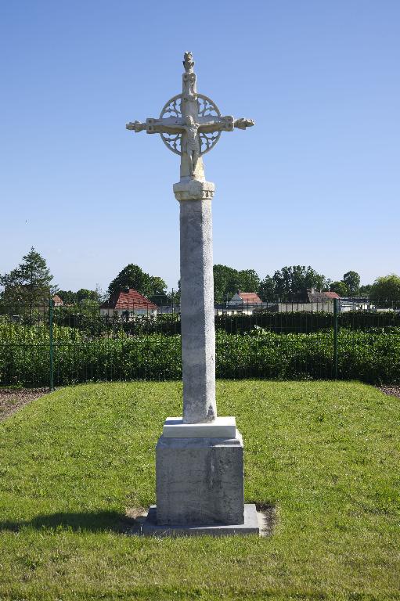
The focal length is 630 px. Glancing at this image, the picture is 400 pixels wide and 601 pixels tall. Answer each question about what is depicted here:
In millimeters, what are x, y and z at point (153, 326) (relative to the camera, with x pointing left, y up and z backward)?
(1200, -681, -16469)

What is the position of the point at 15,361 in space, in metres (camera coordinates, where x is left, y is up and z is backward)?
(4.51, -1.50, -15.47)

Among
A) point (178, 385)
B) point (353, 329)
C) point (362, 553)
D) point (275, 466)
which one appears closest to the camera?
point (362, 553)

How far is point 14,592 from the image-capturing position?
4391mm

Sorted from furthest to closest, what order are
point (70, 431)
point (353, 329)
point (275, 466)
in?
point (353, 329) > point (70, 431) > point (275, 466)

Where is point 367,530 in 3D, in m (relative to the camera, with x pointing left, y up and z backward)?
(-1.44, -1.98, -5.45)

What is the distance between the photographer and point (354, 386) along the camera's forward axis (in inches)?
553

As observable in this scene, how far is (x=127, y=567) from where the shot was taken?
4707 millimetres

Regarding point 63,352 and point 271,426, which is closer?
point 271,426

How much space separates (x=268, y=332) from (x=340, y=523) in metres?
10.8

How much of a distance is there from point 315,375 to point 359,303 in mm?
2499

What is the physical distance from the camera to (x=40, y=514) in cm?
587

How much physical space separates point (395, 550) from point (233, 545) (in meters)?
1.27

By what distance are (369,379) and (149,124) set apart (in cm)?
1100

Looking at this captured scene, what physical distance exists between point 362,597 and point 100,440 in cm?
536

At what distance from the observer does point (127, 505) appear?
623cm

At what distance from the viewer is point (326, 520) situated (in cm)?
570

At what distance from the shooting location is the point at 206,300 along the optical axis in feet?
18.6

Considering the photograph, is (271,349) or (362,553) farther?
(271,349)

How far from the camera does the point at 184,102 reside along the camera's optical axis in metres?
5.77

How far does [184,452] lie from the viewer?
5.45 meters

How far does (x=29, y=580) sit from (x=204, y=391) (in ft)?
6.68

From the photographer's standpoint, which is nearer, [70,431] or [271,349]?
[70,431]
